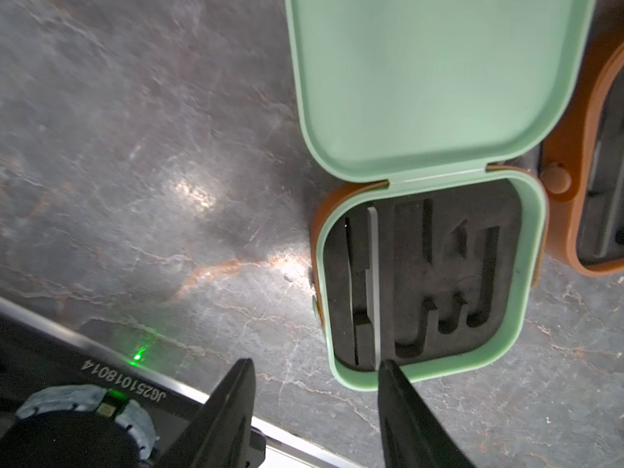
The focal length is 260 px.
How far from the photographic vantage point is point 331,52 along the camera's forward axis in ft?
0.326

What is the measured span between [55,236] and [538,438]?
0.353 metres

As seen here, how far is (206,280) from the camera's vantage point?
0.132m

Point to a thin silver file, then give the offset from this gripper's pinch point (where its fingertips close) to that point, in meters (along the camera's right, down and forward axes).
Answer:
[374, 284], offset (0.031, -0.025, 0.035)

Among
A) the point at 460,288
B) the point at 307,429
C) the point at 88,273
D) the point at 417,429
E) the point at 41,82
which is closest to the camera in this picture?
the point at 417,429

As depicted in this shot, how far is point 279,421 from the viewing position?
0.177 m

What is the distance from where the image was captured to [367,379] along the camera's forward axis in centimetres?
14.8

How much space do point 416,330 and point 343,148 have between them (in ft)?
0.345

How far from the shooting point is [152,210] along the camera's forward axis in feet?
0.382

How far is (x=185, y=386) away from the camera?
157 mm

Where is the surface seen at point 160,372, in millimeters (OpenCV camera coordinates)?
(-86, 74, 150)

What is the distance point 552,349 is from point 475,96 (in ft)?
0.584

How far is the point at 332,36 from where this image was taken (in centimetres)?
9.7

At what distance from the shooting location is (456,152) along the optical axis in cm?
11.2

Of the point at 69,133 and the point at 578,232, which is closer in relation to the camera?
the point at 69,133

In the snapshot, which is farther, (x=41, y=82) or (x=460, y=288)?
(x=460, y=288)

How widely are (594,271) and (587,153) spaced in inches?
2.54

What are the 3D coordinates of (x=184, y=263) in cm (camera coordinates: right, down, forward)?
(-6.2, 1.3, 12.8)
